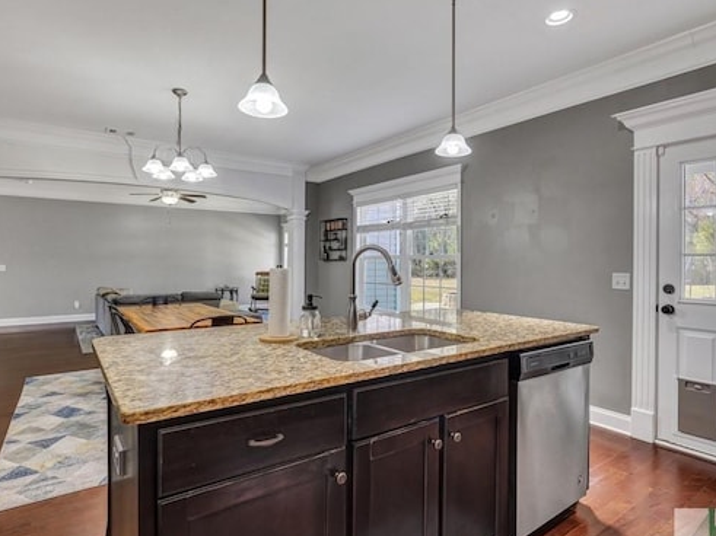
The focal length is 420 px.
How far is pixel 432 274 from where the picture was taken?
4785 mm

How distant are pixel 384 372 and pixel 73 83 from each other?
367 cm

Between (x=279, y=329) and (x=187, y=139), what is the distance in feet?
13.5

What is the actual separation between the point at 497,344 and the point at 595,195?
6.92ft

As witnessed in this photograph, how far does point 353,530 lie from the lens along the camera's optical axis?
135 cm

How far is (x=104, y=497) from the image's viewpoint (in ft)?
7.57

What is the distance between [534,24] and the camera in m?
2.56

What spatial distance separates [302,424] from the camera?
1.23 m

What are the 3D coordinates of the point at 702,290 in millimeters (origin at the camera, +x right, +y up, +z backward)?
(2212, -144, -2738)

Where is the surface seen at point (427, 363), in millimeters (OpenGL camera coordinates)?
(245, -334, -1496)

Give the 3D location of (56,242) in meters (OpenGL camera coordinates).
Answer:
(-6.11, 0.52, -8.57)

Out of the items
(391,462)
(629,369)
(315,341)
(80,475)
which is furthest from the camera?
(629,369)

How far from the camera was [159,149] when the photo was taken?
5.21 m

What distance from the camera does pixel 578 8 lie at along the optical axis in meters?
2.39

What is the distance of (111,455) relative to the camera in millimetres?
1622

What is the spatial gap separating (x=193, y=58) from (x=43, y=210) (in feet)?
24.4

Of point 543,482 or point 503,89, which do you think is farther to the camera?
point 503,89

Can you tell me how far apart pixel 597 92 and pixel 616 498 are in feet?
8.98

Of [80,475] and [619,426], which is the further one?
[619,426]

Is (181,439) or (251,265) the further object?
(251,265)

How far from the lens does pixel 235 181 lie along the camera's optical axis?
5.91 m

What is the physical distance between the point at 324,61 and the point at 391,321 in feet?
6.49

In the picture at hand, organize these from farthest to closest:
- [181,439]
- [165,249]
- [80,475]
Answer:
[165,249]
[80,475]
[181,439]
